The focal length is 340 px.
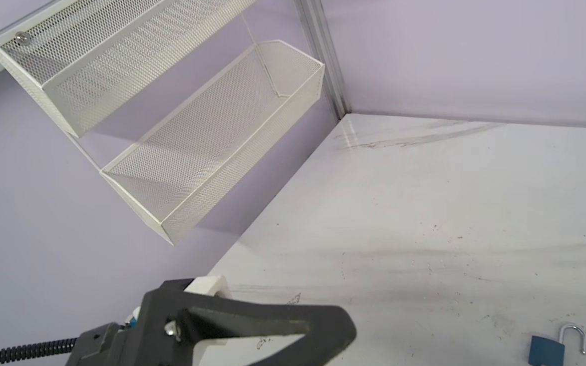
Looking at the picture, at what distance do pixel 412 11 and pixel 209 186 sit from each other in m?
0.427

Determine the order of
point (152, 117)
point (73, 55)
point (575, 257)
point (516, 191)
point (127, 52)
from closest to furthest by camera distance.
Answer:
point (127, 52) → point (575, 257) → point (73, 55) → point (516, 191) → point (152, 117)

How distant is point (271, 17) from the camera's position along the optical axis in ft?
2.076

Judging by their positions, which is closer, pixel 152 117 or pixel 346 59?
pixel 152 117

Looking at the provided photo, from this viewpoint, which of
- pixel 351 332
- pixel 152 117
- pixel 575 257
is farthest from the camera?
pixel 152 117

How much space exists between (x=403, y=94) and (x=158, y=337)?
662 mm

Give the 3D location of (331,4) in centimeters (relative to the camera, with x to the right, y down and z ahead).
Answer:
(7.2, -31.6, 66.9)

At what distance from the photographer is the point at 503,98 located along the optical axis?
1.854ft

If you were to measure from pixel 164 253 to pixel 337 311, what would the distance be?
49.3 centimetres

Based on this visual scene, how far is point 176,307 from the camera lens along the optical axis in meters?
0.124

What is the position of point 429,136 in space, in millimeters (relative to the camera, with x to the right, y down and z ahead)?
(235, -74, 599)

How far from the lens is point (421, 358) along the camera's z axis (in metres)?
0.351

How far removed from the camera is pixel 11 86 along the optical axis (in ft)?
1.267

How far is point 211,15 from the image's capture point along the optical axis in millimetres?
407

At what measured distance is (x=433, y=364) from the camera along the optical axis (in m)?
0.341

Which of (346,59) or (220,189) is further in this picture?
(346,59)

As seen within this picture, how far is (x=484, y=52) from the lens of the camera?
0.542 m

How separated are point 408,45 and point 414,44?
1.2 cm

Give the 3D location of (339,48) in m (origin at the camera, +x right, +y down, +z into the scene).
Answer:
(0.095, -0.258, 0.717)

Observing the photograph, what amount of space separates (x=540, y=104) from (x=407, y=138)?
0.194 meters

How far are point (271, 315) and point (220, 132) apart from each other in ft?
1.522

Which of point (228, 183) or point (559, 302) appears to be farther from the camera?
point (228, 183)

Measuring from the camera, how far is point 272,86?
0.612 meters
